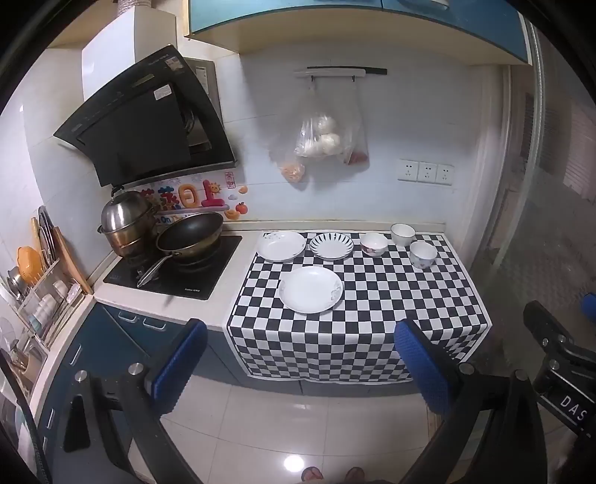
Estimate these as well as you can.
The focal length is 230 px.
Does the camera see the white plate located at [311, 289] at a greater distance than the stove located at [175, 270]?
no
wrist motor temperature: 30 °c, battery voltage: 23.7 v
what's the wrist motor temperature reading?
the wrist motor temperature is 30 °c.
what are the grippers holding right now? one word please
nothing
Taking depth into account, what's the distance between the white plate located at [311, 289] and the range hood located at [145, 119]? Measure in inches. Tell me briefly.
Roughly 34.0 in.
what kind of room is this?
it's a home kitchen with blue cabinets and a tiled floor.
Tell me how far into the scene the white bowl located at [402, 233] sits, measured from the camera. Measure in inches. Tell me briefly.
Looks like 36.5 in.
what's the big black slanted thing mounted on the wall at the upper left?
a range hood
Could you work out the distance between the stove located at [175, 270] and the flower-patterned bowl located at [373, 243]? Measure in inches. Tell me briefly.
I get 34.0 in.
